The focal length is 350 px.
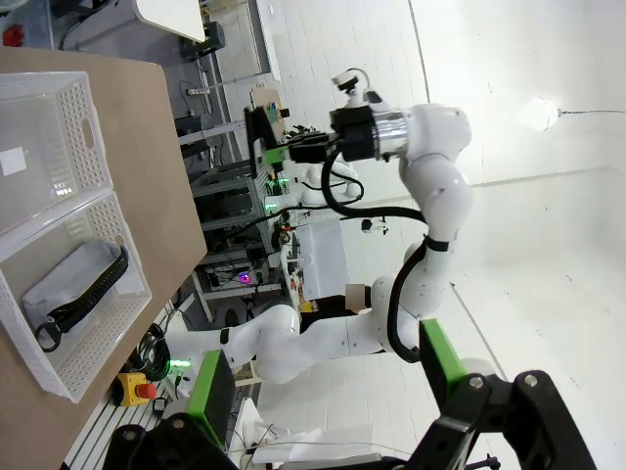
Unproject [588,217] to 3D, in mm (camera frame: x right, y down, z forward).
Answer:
(3633, -302, 3725)

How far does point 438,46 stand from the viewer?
10.889 ft

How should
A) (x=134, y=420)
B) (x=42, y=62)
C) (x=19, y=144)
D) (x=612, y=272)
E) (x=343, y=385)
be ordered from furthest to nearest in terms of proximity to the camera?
(x=612, y=272)
(x=343, y=385)
(x=134, y=420)
(x=42, y=62)
(x=19, y=144)

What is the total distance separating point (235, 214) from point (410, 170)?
2224 millimetres

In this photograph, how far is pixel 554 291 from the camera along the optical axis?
3.272m

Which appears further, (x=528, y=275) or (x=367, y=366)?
(x=528, y=275)

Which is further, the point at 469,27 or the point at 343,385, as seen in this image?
the point at 469,27

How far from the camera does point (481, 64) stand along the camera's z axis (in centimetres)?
331.9

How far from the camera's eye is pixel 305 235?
88.61 inches

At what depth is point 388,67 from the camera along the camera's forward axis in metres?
3.468

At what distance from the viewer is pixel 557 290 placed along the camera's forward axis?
3.257 m

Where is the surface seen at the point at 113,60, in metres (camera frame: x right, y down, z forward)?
(-0.457, -0.410, 0.645)

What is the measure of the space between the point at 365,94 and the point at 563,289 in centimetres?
385.1

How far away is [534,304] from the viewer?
3.208 metres

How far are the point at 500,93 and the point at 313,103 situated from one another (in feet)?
7.010

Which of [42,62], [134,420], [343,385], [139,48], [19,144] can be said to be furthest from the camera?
[343,385]

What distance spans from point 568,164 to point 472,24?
6.735 ft

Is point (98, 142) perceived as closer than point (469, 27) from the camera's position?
Yes

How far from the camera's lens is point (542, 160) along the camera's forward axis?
3.593m

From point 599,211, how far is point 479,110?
2.235 metres

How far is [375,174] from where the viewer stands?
3.847 meters

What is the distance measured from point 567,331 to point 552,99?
2.641 meters

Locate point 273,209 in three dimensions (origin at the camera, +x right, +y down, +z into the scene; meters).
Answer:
(-0.308, -0.235, 2.635)
